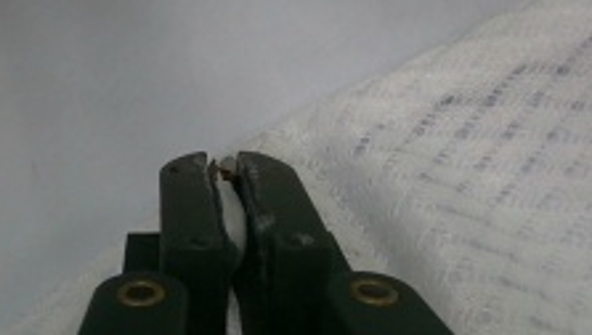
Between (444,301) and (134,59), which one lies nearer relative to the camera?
(444,301)

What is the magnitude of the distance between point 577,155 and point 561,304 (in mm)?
27

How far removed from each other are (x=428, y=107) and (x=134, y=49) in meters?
0.067

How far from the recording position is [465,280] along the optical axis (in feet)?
0.334

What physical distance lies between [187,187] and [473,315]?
5.1cm

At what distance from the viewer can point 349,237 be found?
0.111 meters

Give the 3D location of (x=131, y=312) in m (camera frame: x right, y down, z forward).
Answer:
(-0.018, 0.016, 0.062)

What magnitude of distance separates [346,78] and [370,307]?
0.218 ft

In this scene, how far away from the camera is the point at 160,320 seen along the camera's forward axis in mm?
61

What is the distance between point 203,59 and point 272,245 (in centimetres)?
6.9

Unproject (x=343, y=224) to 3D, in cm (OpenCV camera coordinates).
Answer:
(0.8, 1.1, 11.2)

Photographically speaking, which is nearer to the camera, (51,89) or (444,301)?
(444,301)

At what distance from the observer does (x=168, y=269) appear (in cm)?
7.2

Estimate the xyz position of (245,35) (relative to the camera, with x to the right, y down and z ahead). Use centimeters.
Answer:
(-1.2, -3.0, 13.2)

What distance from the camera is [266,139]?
4.76 inches

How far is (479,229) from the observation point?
0.106 metres

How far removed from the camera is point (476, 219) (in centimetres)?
10.7

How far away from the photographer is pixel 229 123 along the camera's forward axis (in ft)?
0.405

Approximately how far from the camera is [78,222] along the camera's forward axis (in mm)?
118

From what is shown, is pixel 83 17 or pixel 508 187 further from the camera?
pixel 83 17

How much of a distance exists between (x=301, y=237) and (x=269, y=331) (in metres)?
0.013
